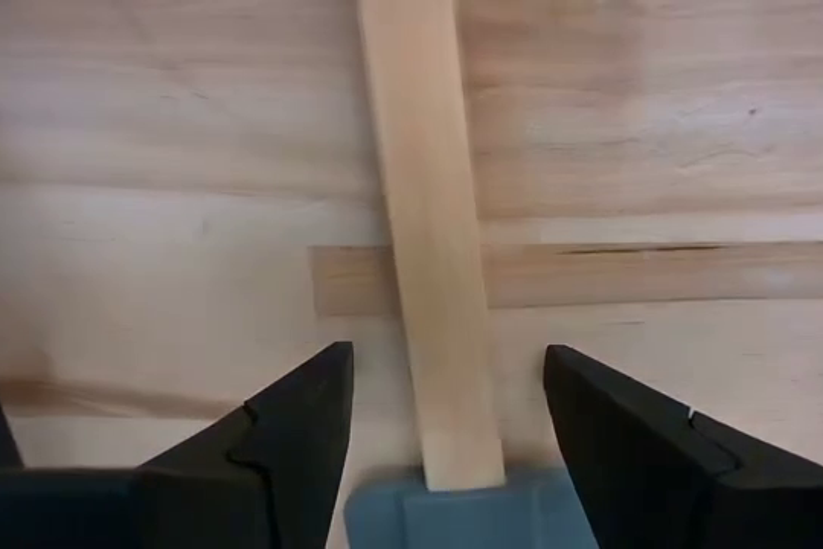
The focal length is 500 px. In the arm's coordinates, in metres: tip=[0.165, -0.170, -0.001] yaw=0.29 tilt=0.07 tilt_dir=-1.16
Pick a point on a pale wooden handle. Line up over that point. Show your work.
Pale wooden handle: at (409, 25)
Spot straight below the gripper: (450, 365)
Gap right in the image ≈ -0.009 m
Gap up in the image ≈ 0.068 m
Image right, in the arm's axes = (cos(yaw), sin(yaw)) = (cos(0.29), sin(0.29)) = (0.958, 0.286)
Image up, in the arm's axes = (-sin(yaw), cos(yaw)) = (-0.286, 0.958)
Move = gap right × image right + gap up × image up = -0.009 × (0.958, 0.286) + 0.068 × (-0.286, 0.958) = (-0.028, 0.063) m
Target = tip + move = (0.165, -0.170) + (-0.028, 0.063) = (0.137, -0.107) m
Distance to move = √((-0.028)² + 0.063²) = 0.069 m
Lined up before moving (within 0.02 m)? 0.069 ≥ 0.02, so no
